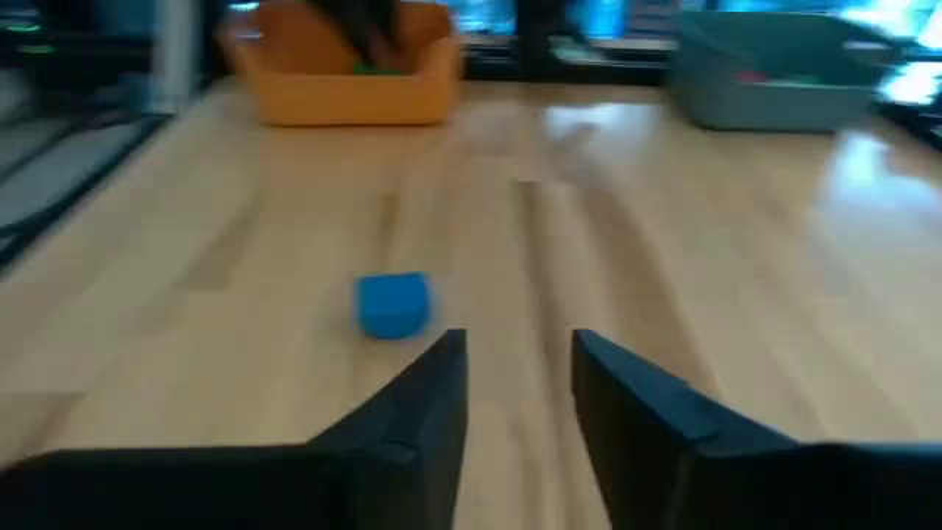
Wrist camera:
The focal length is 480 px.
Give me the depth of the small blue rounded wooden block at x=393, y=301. 9.8 inches or so.
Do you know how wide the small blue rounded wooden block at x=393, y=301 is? 1.4 inches, roughly.
